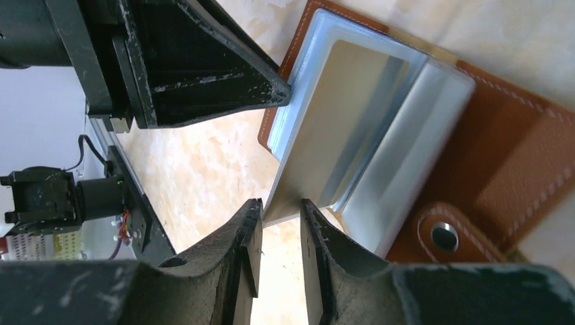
lens-to-spot at pixel (195, 49) distance: 14cm
distance from camera to the spot at pixel (529, 40): 11cm
camera depth of the spot at pixel (253, 237): 10cm
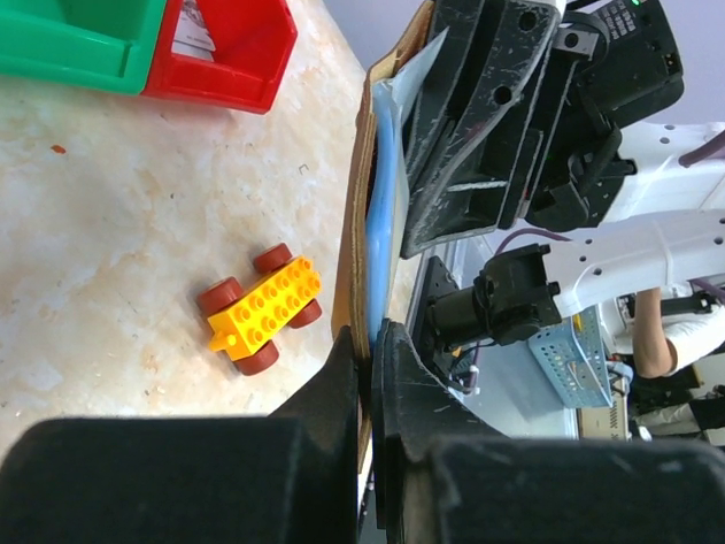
lens-to-spot at pixel (229, 214) distance: 37cm
distance from camera to the spot at pixel (113, 253): 28cm
camera depth of the spot at pixel (86, 67): 26cm
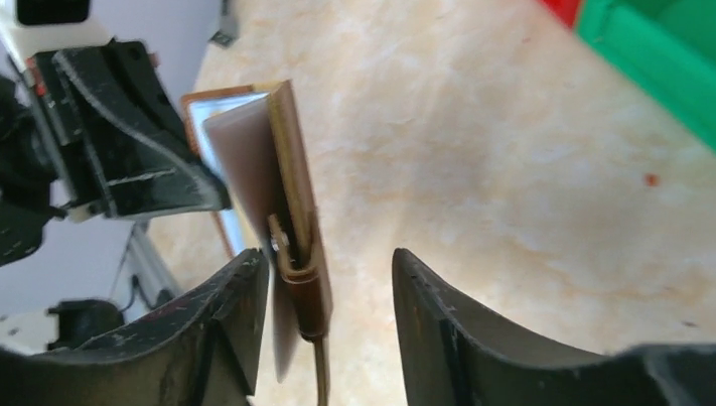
lens-to-spot at pixel (631, 142) distance: 24cm
distance from camera to the spot at pixel (638, 257): 23cm
camera depth of the spot at pixel (168, 348): 7cm
